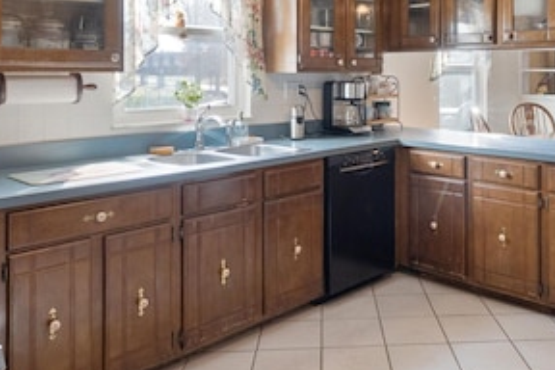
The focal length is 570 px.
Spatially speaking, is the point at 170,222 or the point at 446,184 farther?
the point at 446,184

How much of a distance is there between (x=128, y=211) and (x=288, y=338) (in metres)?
1.06

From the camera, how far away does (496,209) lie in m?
3.19

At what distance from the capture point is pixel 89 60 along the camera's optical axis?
2.70 metres

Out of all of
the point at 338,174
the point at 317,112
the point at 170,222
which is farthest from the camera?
the point at 317,112

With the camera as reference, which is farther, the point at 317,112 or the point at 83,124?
the point at 317,112

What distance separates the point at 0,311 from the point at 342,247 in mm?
1735

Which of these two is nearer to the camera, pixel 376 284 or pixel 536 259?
pixel 536 259

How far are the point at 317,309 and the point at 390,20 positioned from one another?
2.12 m

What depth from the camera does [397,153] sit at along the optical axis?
143 inches

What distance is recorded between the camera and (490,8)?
136 inches

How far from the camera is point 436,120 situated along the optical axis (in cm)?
468

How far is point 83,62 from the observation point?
2685 mm

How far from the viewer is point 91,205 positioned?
2449mm

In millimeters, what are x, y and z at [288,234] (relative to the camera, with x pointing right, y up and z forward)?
(74, -249, 3153)

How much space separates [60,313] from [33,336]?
111 millimetres

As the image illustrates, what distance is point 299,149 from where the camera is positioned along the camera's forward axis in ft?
10.6

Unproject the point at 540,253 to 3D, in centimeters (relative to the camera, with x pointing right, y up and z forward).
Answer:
(143, -38, 301)

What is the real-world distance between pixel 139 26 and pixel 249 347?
1721 mm

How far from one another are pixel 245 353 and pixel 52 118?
4.71ft

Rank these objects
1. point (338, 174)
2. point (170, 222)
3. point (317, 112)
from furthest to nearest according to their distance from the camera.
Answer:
point (317, 112) > point (338, 174) > point (170, 222)

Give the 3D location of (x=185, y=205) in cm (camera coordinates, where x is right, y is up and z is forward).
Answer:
(-39, -8, 272)

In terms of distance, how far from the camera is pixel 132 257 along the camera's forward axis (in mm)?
2595
